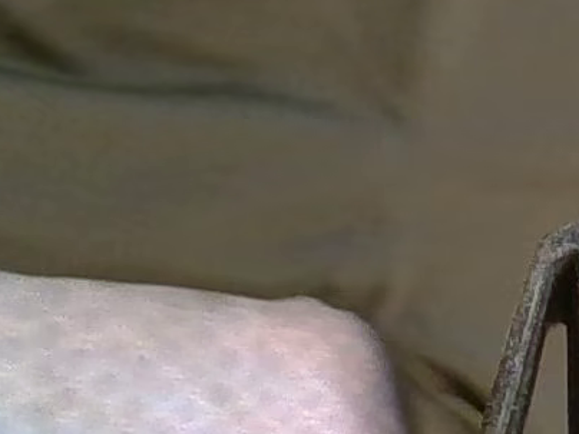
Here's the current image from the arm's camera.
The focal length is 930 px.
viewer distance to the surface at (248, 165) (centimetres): 21
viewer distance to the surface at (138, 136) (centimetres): 20
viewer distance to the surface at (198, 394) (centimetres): 22
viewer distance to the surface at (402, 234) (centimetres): 23
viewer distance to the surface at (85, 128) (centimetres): 20
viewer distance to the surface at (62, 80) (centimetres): 20
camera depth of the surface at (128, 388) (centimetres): 21
